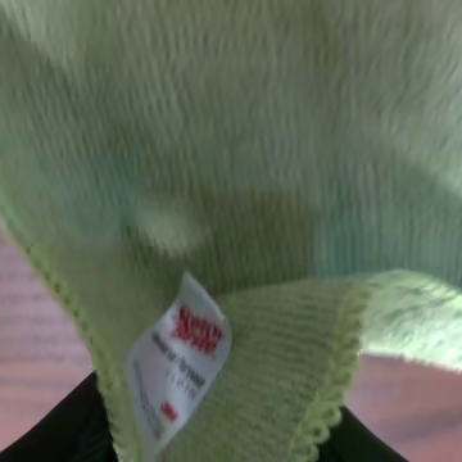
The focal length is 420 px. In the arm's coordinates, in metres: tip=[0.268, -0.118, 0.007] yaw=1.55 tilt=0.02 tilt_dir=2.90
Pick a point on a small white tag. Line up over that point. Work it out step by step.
Small white tag: pixel (179, 353)
Going straight down, the gripper lands at: (195, 378)
Offset right in the image ≈ -0.003 m
Offset up in the image ≈ 0.010 m
Image right, in the arm's axes = (cos(yaw), sin(yaw)) = (cos(1.55), sin(1.55)) = (0.021, 1.000)
Image up, in the arm's axes = (-sin(yaw), cos(yaw)) = (-1.000, 0.021)
Move = offset right × image right + offset up × image up = -0.003 × (0.021, 1.000) + 0.010 × (-1.000, 0.021) = (-0.010, -0.003) m
New position = tip + move = (0.268, -0.118) + (-0.010, -0.003) = (0.258, -0.121) m
Distance to move = √((-0.010)² + (-0.003)²) = 0.010 m
Lined up to begin with (within 0.02 m)? 0.010 < 0.02, so yes
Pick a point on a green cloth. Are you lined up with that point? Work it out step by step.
Green cloth: pixel (288, 148)
Going straight down, the gripper lands at: (195, 378)
Offset right in the image ≈ 0.019 m
Offset up in the image ≈ 0.049 m
Image right, in the arm's axes = (cos(yaw), sin(yaw)) = (cos(1.55), sin(1.55)) = (0.021, 1.000)
Image up, in the arm's axes = (-sin(yaw), cos(yaw)) = (-1.000, 0.021)
Move = offset right × image right + offset up × image up = 0.019 × (0.021, 1.000) + 0.049 × (-1.000, 0.021) = (-0.049, 0.020) m
New position = tip + move = (0.268, -0.118) + (-0.049, 0.020) = (0.219, -0.098) m
Distance to move = √((-0.049)² + 0.020²) = 0.053 m
Lined up (within 0.02 m)? 0.053 ≥ 0.02, so no
